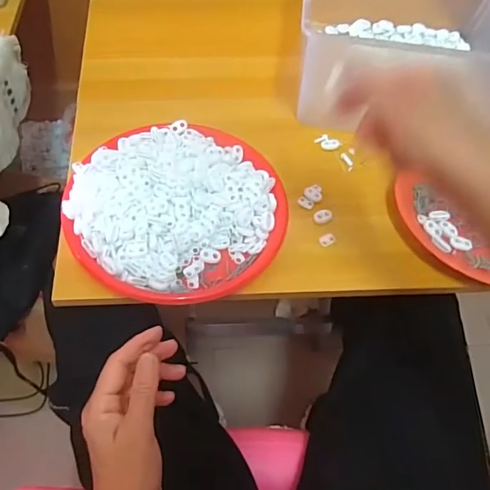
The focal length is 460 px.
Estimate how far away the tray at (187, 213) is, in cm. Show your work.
Endpoints: (60, 216), (288, 216)
Physical span ≈ 25.5 cm
Span in pixels = 288 - 60 = 228 px
Distance from the camera = focal length · physical span / span in pixels = 460 · 25.5 / 228 = 51.4 cm
